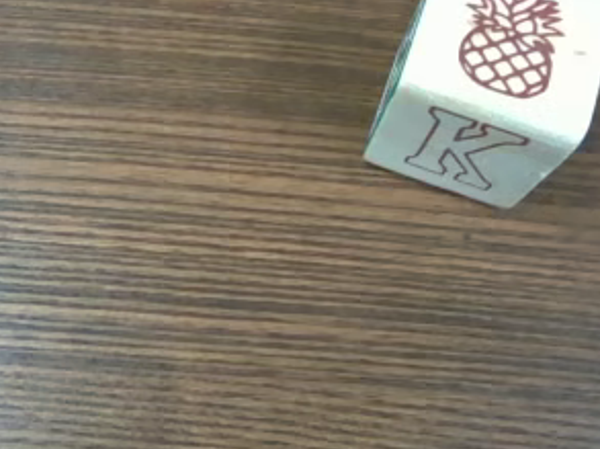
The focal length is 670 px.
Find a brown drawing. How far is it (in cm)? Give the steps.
Pixel: (519, 15)
Edges: (473, 23), (550, 43)
Size in pixels = √((550 - 473)² + (43 - 23)²) = 80 px
Physical size ≈ 1.3 cm
Depth = focal length · physical size / size in pixels = 670 · 1.3 / 80 = 10.9 cm
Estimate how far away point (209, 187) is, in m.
0.130
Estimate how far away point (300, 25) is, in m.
0.143
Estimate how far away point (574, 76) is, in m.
0.105
